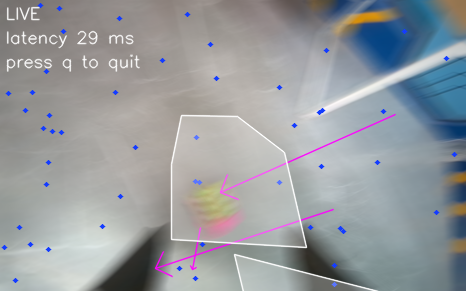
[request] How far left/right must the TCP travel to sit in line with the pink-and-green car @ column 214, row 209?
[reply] Left 10 millimetres
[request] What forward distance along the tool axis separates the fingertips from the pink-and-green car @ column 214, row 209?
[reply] 43 millimetres
